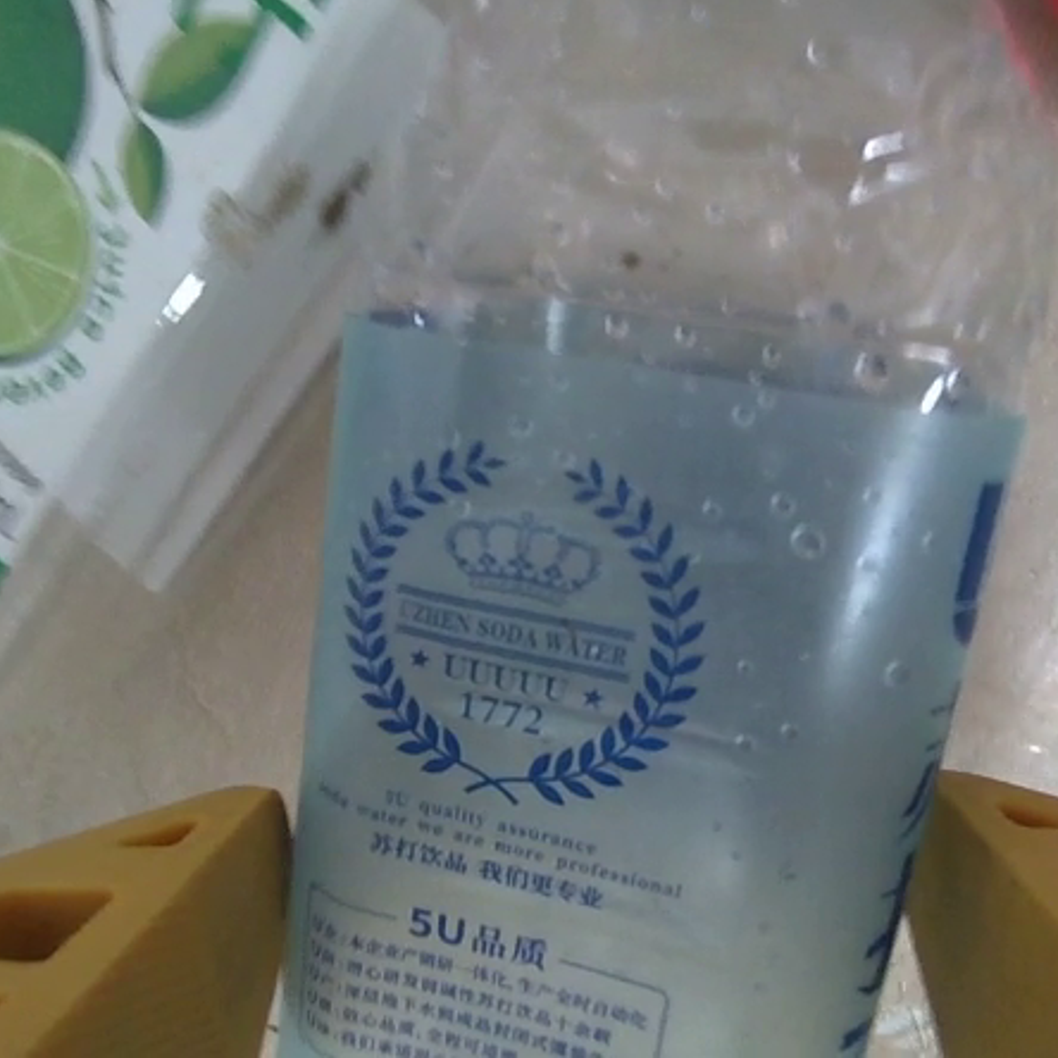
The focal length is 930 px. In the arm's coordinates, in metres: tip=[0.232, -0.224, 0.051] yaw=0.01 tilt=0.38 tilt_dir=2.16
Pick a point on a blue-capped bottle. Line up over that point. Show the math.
Blue-capped bottle: pixel (711, 778)
Going straight down, the gripper lands at: (589, 819)
Gap right in the picture ≈ 0.014 m
Gap up in the picture ≈ 0.015 m
Picture right, in the arm's axes = (cos(yaw), sin(yaw)) = (cos(0.01), sin(0.01)) = (1.000, 0.010)
Picture up, in the arm's axes = (-sin(yaw), cos(yaw)) = (-0.010, 1.000)
Move = gap right × picture right + gap up × picture up = 0.014 × (1.000, 0.010) + 0.015 × (-0.010, 1.000) = (0.014, 0.015) m
Target = tip + move = (0.232, -0.224) + (0.014, 0.015) = (0.246, -0.209) m
Length of the move = √(0.014² + 0.015²) = 0.021 m
Already lined up (within 0.02 m)? 0.021 ≥ 0.02, so no
